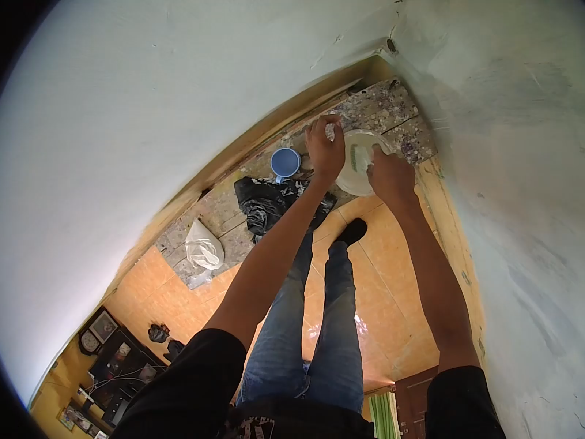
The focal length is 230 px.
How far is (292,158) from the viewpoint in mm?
606

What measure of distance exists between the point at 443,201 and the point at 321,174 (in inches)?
25.37

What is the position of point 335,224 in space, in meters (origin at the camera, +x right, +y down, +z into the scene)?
(0.223, 0.023, 1.143)

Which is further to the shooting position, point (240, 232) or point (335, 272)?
point (335, 272)

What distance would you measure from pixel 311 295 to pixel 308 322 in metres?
0.23

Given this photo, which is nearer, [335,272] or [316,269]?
[335,272]

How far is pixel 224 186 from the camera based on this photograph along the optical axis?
68.5 centimetres

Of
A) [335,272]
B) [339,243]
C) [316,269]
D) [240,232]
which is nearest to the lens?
[240,232]

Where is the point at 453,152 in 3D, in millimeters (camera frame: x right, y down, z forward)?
(418, -185, 464)

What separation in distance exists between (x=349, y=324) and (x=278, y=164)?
1.819ft

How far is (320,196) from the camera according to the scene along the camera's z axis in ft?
1.41

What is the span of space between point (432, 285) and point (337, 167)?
0.28 m

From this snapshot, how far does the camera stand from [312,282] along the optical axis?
133.2 centimetres

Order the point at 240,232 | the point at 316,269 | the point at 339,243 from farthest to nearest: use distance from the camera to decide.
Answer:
the point at 316,269 → the point at 339,243 → the point at 240,232

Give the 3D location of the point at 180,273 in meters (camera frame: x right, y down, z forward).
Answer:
(-0.478, 0.222, 0.851)

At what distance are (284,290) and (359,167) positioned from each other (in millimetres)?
468

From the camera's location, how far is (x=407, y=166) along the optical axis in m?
0.36

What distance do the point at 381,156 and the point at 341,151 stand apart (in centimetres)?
8.0

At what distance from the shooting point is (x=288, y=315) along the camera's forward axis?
2.137 ft

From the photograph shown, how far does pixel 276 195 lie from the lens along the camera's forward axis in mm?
616

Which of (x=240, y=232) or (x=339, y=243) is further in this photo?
(x=339, y=243)

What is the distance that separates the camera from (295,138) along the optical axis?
602mm

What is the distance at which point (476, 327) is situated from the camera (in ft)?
2.98
